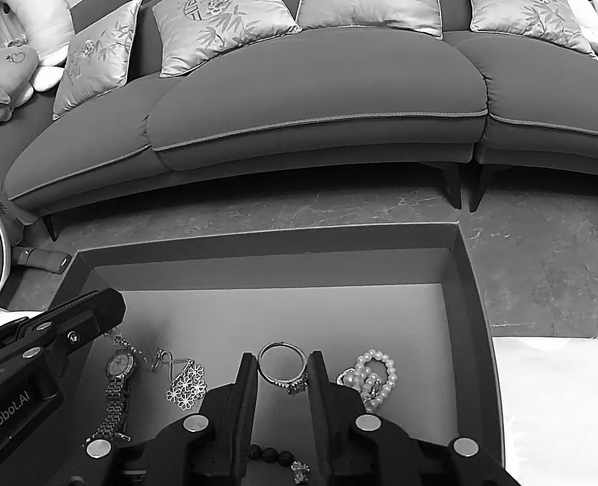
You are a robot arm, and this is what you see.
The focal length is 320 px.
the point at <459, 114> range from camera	51 cm
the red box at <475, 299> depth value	12 cm
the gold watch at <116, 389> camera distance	16 cm
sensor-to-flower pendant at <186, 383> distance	16 cm
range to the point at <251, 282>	19 cm
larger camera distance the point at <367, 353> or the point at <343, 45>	the point at <343, 45>
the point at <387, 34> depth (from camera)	63 cm
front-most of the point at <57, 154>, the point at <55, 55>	the point at <57, 154>
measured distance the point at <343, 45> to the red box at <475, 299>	68 cm
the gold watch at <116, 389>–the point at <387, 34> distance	82 cm
